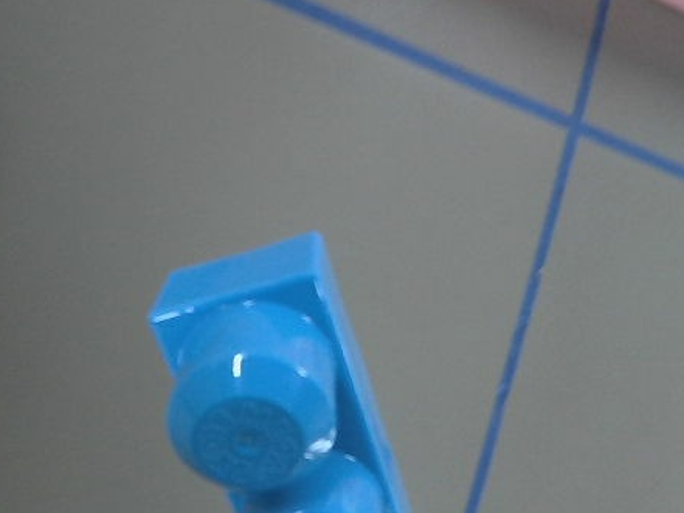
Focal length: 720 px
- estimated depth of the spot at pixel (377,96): 0.450 m
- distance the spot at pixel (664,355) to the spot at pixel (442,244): 0.196 m
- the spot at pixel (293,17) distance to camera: 0.430 m
